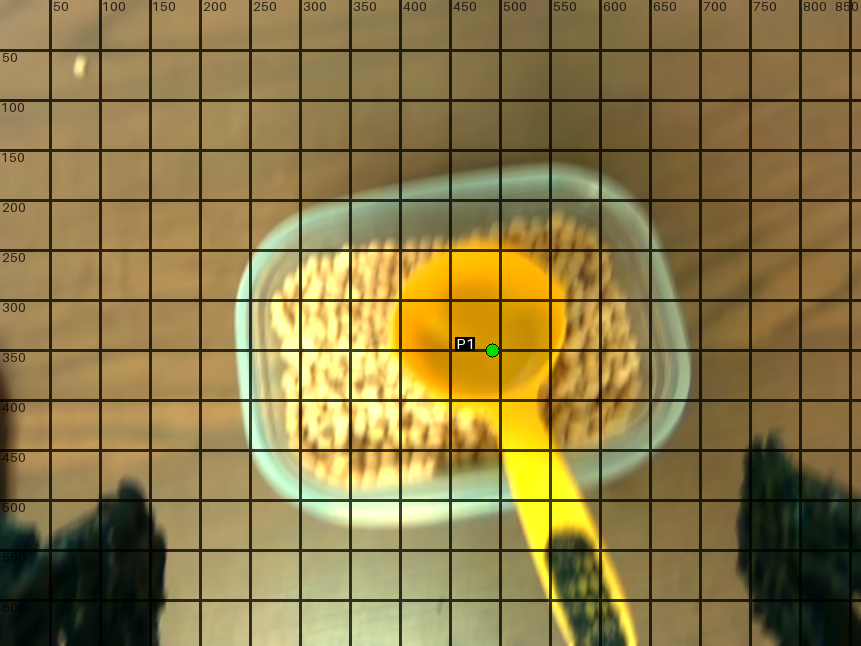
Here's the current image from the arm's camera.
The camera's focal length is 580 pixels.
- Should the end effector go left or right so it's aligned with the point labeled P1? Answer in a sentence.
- The side of the gripper that the point labeled P1 is on is the right.
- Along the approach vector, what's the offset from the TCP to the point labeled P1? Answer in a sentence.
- Projected onto the approach axis, the distance from the fingertips to the point labeled P1 comes to 135 millimeters.
